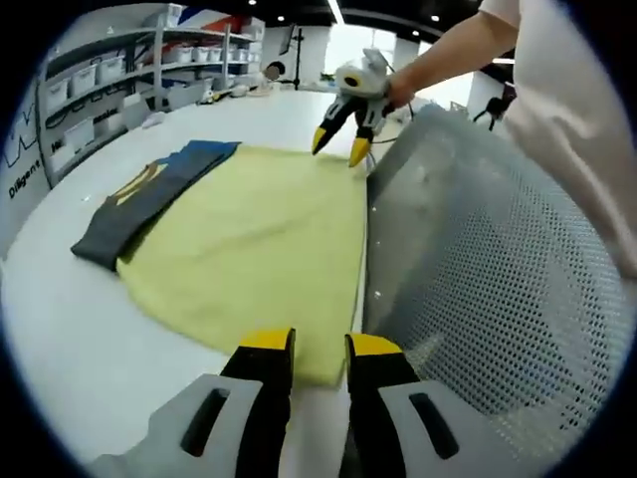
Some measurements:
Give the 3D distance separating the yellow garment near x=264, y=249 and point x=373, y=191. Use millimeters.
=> 185 mm
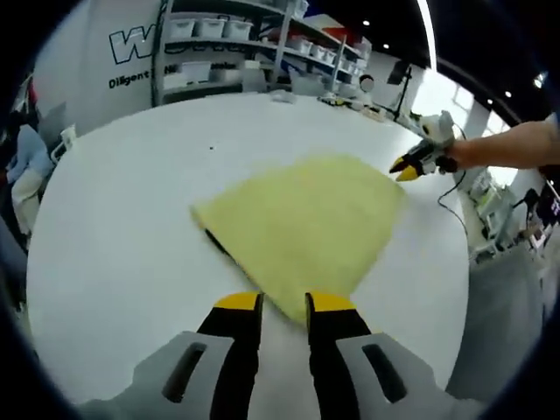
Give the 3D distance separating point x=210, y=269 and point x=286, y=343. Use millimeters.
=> 106 mm
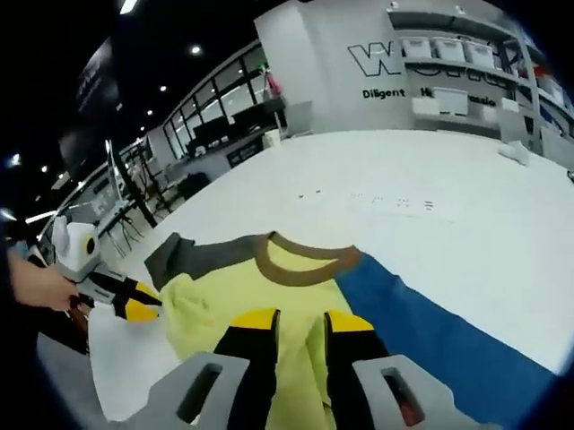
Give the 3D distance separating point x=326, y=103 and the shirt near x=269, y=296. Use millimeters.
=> 2401 mm
